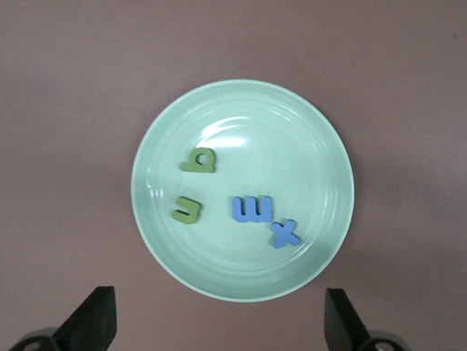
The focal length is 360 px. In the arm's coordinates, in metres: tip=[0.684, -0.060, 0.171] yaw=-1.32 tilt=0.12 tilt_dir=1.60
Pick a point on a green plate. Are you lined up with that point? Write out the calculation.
Green plate: pixel (277, 150)
Where the gripper would land: (254, 226)
Gap right in the image ≈ 0.023 m
Gap up in the image ≈ 0.073 m
Image right, in the arm's axes = (cos(yaw), sin(yaw)) = (cos(-1.32), sin(-1.32)) = (0.248, -0.969)
Image up, in the arm's axes = (-sin(yaw), cos(yaw)) = (0.969, 0.248)
Move = gap right × image right + gap up × image up = 0.023 × (0.248, -0.969) + 0.073 × (0.969, 0.248) = (0.076, -0.004) m
Goal = tip + move = (0.684, -0.060) + (0.076, -0.004) = (0.760, -0.064) m
Length of the move = √(0.076² + (-0.004)²) = 0.076 m
Lined up (within 0.02 m)? 0.076 ≥ 0.02, so no
